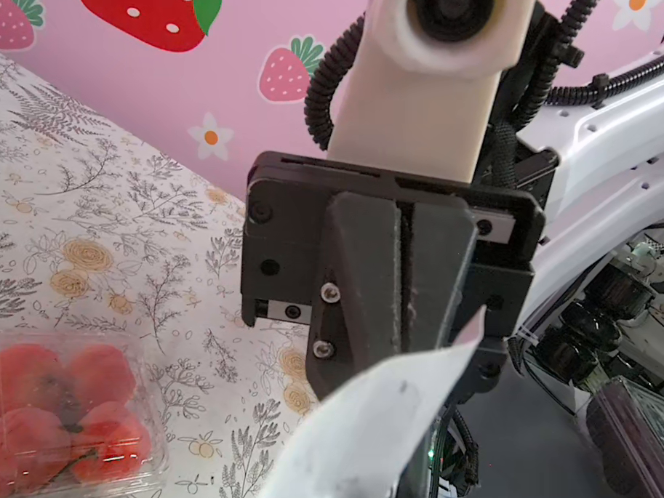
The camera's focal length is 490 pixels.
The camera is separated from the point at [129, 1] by 602 millimetres.
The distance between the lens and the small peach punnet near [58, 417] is 254 millimetres.
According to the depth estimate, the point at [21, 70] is 584 millimetres from the camera.
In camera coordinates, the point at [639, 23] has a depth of 541 millimetres.
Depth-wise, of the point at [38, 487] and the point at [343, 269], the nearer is the point at [343, 269].
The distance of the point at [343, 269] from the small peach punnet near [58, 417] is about 205 millimetres.
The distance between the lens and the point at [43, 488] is 229 millimetres.
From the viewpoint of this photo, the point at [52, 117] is 544 millimetres away.
